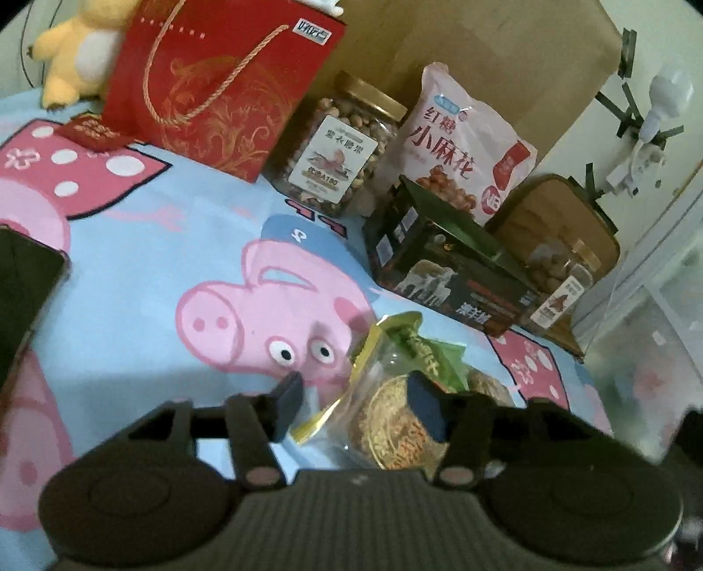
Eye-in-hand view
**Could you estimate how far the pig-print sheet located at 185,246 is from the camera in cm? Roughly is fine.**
It's roughly 21 centimeters from the lens.

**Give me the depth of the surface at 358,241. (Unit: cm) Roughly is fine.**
The depth is 36 centimeters.

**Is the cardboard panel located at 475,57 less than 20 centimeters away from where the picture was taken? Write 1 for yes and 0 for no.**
0

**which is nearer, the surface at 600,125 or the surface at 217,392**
The nearer one is the surface at 217,392.

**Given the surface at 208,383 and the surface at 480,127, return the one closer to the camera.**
The surface at 208,383 is in front.

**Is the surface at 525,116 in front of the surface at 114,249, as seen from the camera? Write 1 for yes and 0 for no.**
0

